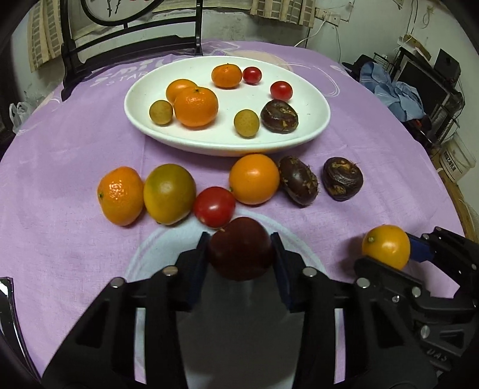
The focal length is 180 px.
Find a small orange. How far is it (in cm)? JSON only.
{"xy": [255, 174], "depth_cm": 12.7}
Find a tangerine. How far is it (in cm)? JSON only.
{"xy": [195, 104], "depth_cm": 15.6}
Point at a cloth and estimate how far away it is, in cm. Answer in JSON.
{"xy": [374, 74], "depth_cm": 69.6}
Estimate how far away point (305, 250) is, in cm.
12.9
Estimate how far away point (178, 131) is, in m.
0.17
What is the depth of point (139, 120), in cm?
15.8
